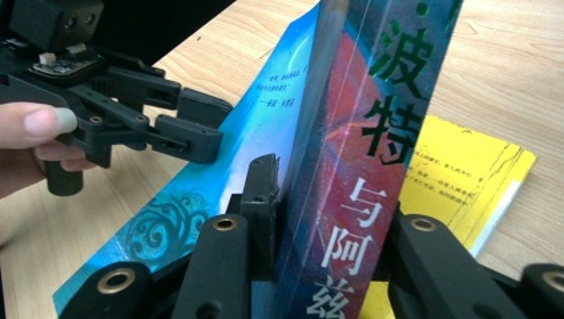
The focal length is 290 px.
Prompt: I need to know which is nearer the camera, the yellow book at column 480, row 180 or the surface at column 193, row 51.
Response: The yellow book at column 480, row 180

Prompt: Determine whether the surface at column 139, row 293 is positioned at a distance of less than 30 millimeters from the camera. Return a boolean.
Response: False

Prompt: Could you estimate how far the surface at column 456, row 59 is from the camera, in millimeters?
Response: About 222 millimeters

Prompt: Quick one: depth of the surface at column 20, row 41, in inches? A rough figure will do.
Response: About 6 inches

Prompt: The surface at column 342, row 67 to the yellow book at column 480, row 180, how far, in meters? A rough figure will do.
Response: About 0.13 meters

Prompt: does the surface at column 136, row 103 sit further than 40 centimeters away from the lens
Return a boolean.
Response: False

